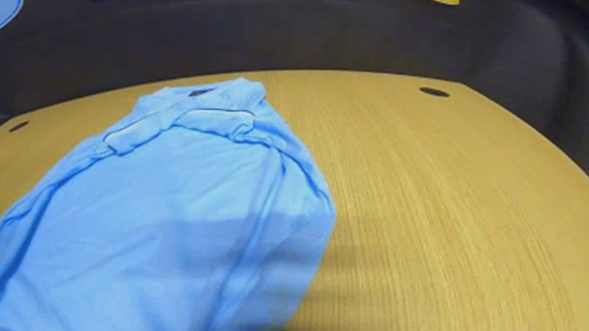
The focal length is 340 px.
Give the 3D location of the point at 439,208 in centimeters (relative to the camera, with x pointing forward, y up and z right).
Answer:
(29.4, -3.7, 14.3)

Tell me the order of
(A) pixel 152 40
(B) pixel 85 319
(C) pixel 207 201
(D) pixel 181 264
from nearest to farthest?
(B) pixel 85 319 < (D) pixel 181 264 < (C) pixel 207 201 < (A) pixel 152 40

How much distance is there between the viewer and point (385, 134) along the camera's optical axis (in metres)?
0.427

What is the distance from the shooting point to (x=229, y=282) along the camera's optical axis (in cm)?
20.2

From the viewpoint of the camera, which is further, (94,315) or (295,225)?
(295,225)

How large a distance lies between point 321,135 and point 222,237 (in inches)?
8.81

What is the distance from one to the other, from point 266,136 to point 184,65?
1.566 feet

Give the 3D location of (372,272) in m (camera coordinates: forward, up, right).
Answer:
(0.221, -0.083, 0.060)

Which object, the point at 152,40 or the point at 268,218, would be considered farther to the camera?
the point at 152,40

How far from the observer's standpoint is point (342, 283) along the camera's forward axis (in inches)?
8.29

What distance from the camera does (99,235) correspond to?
0.782 ft

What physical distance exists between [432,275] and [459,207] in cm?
10.9

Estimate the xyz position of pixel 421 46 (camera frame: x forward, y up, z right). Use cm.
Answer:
(71.7, 34.9, 32.5)

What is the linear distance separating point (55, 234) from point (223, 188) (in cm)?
17.2

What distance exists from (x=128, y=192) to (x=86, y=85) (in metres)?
0.616

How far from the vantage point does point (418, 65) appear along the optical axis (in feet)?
2.520

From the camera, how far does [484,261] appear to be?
23.4 centimetres

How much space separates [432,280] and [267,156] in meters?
0.218

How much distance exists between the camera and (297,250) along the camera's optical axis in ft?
0.769

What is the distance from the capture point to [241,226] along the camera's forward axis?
0.835 feet

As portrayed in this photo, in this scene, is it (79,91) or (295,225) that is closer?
(295,225)

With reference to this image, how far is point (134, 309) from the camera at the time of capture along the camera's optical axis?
17.7 centimetres

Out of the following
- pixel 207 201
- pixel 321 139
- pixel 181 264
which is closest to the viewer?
pixel 181 264
